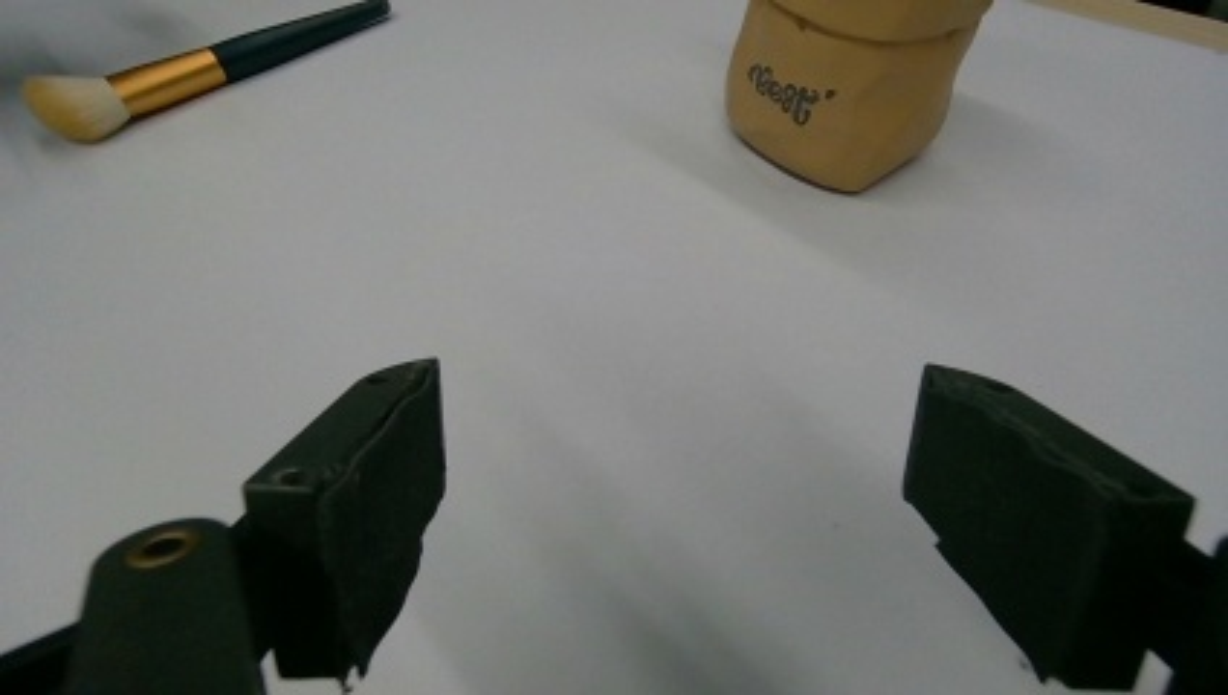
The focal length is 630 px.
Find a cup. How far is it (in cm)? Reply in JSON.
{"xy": [847, 88], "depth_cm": 20.8}
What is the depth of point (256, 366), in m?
0.20
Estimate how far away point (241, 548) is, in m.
0.06
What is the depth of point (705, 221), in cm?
23.2
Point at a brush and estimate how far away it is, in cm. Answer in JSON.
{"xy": [186, 73], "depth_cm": 30.5}
